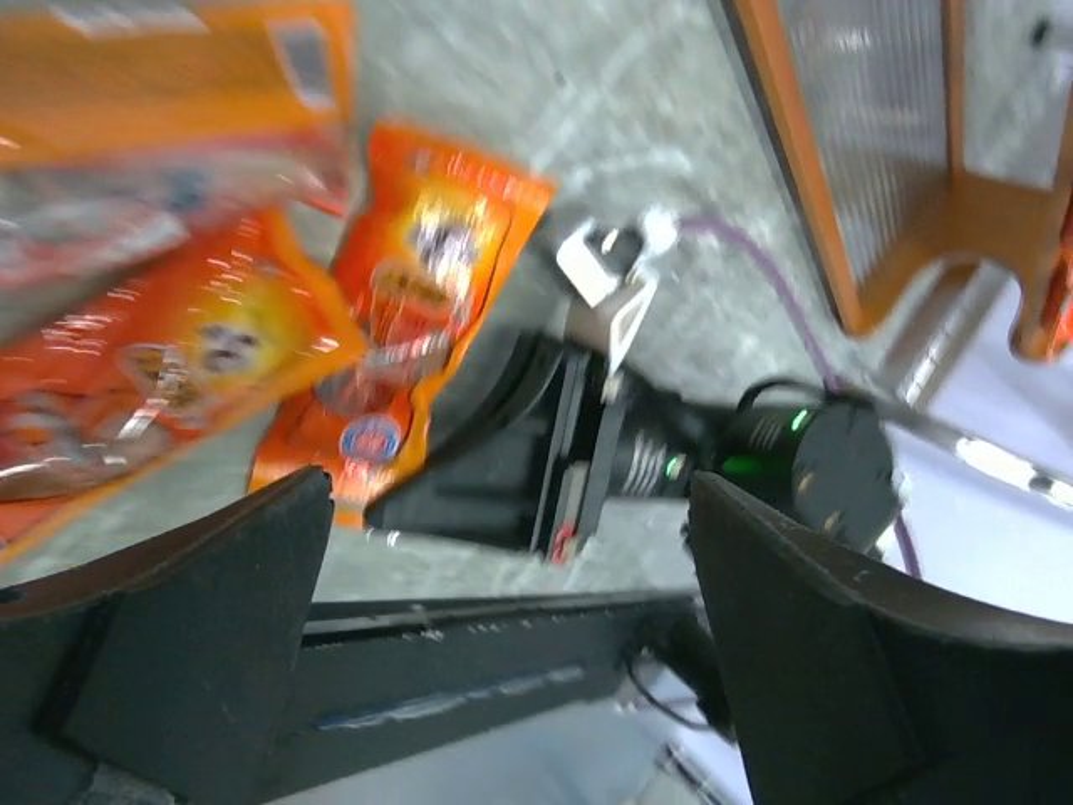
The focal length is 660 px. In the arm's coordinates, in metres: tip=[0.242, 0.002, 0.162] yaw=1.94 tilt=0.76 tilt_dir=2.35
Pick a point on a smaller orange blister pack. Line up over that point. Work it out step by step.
Smaller orange blister pack: pixel (228, 322)
Where the gripper would land: (279, 299)
Gap right in the picture ≈ -0.019 m
Gap up in the picture ≈ -0.004 m
Picture right, in the arm's axes = (cos(yaw), sin(yaw)) = (cos(1.94), sin(1.94)) = (-0.361, 0.933)
Picture up, in the arm's axes = (-sin(yaw), cos(yaw)) = (-0.933, -0.361)
Move = gap right × picture right + gap up × picture up = -0.019 × (-0.361, 0.933) + (-0.004) × (-0.933, -0.361) = (0.011, -0.016) m
New position = tip + move = (0.242, 0.002) + (0.011, -0.016) = (0.253, -0.014) m
Distance to move = √(0.011² + (-0.016)²) = 0.019 m
Lined up already (within 0.02 m)? 0.019 < 0.02, so yes
